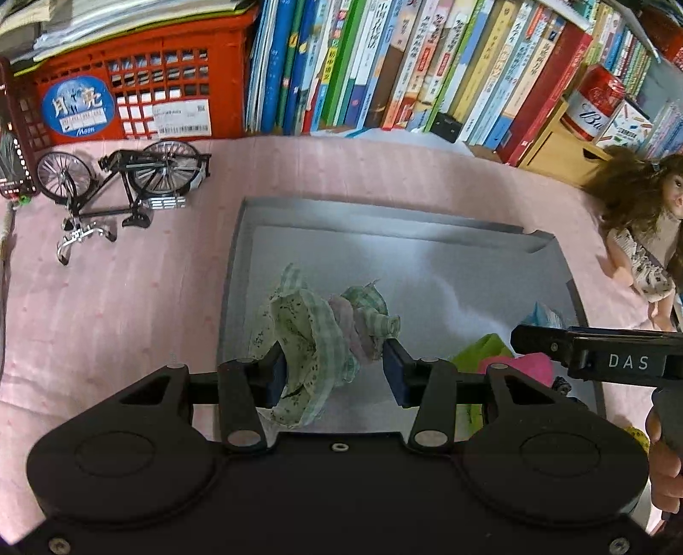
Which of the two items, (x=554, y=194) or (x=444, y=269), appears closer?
(x=444, y=269)

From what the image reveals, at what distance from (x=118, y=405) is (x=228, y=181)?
0.23 metres

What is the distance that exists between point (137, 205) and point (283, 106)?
6.89 inches

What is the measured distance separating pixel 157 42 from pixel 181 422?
0.908ft

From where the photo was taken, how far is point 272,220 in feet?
0.78

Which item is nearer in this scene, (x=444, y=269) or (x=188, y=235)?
(x=188, y=235)

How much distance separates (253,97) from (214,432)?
0.964 feet

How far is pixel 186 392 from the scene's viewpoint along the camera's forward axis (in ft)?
0.26

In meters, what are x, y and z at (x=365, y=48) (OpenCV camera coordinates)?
(0.026, -0.220, 0.262)

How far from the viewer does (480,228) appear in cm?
26.0

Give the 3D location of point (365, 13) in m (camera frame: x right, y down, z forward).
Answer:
(0.024, -0.237, 0.225)

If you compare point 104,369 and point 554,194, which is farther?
point 554,194

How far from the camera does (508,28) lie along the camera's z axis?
0.24m

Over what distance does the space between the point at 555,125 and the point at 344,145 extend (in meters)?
0.29

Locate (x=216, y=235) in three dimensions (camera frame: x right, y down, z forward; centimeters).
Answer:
(-9.6, -2.7, 23.5)

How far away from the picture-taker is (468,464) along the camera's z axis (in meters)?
0.05

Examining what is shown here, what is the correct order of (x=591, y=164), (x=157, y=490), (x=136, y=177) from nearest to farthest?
(x=157, y=490) → (x=136, y=177) → (x=591, y=164)

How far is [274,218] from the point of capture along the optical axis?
235 millimetres

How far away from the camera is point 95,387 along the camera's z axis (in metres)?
0.16

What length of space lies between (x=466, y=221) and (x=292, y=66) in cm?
21.6

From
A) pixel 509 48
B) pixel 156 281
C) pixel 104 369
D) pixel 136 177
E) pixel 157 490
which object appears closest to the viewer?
pixel 157 490

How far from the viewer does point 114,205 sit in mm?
222

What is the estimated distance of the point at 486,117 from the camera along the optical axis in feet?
1.17
